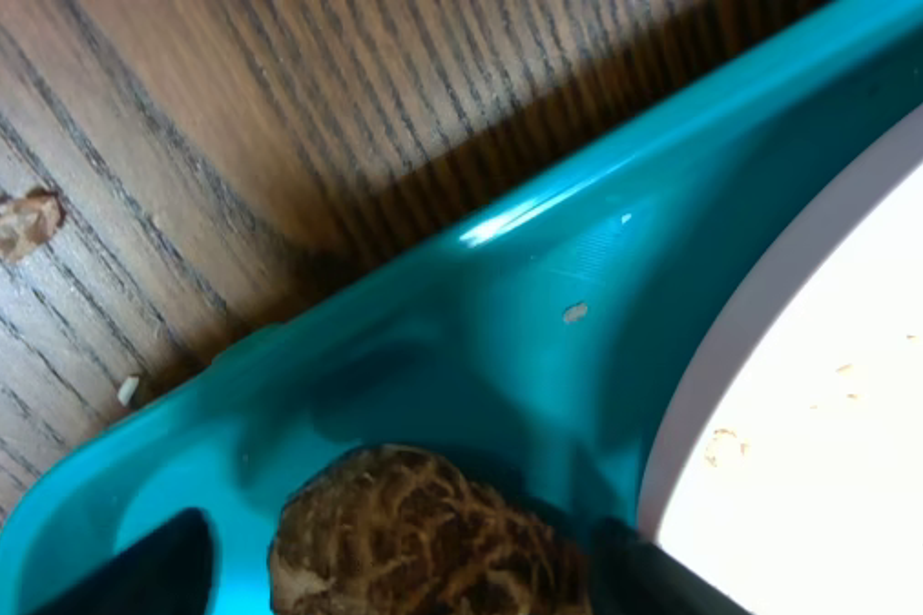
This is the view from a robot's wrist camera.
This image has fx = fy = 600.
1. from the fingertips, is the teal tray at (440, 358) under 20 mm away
no
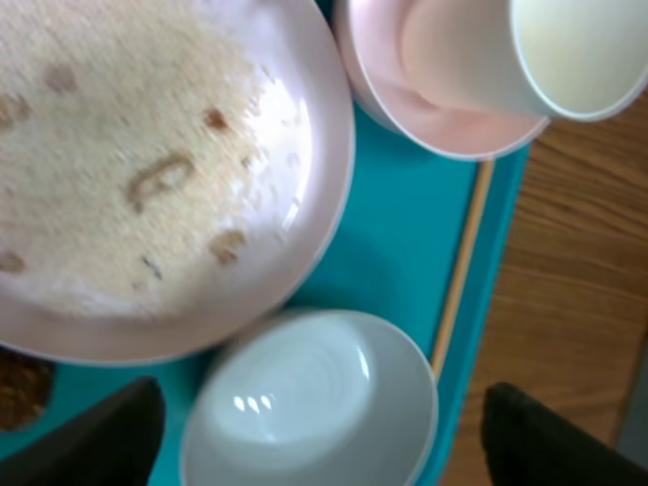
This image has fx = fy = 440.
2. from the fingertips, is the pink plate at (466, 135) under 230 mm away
yes
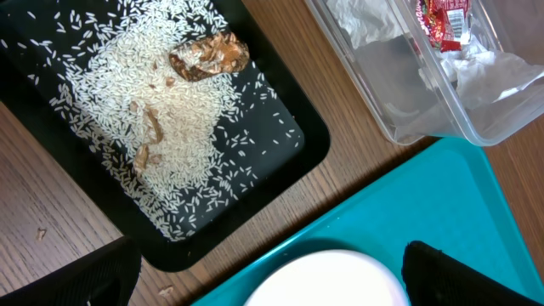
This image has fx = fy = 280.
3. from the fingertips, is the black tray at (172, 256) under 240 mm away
yes
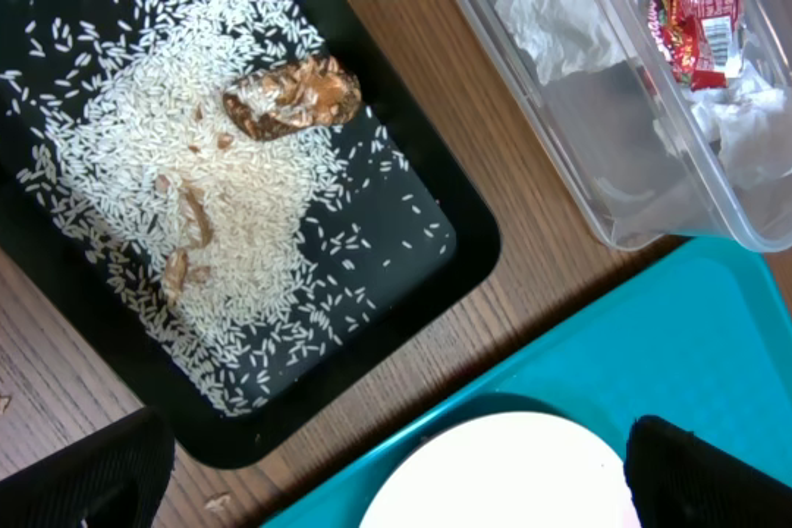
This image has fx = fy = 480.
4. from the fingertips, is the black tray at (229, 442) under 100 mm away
no
